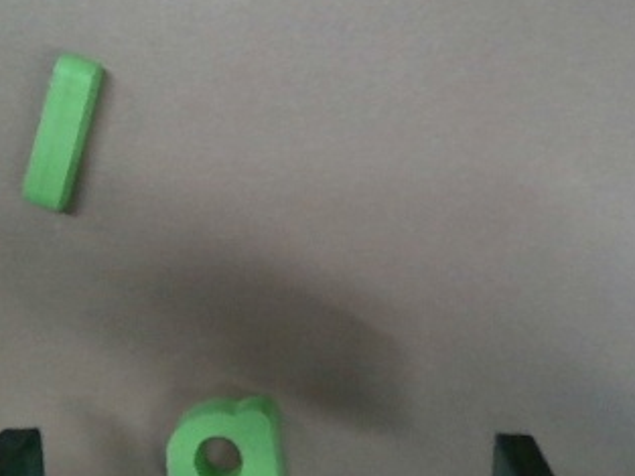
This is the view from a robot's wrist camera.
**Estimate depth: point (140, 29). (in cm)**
I'd say 16.4 centimeters.

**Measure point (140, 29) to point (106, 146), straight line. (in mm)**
The distance is about 26 millimeters.

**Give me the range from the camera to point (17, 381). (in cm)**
Somewhere near 18.0 centimeters.

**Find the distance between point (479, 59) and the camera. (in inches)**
6.5 inches or so.

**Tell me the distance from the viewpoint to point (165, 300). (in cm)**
Roughly 17.6 centimeters from the viewpoint.

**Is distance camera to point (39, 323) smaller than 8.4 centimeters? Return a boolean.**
False

